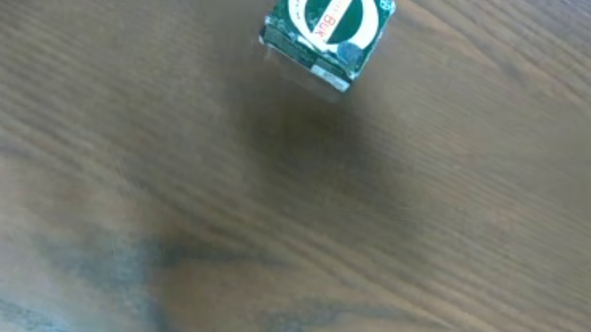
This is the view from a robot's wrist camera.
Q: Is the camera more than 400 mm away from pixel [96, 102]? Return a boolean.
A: False
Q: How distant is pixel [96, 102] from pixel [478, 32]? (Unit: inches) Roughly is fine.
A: 10
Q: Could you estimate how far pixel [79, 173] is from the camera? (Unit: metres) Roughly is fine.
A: 0.27
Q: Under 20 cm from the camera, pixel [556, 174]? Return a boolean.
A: False
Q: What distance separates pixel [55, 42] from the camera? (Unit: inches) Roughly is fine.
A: 11
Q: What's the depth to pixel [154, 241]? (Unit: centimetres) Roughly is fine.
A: 27
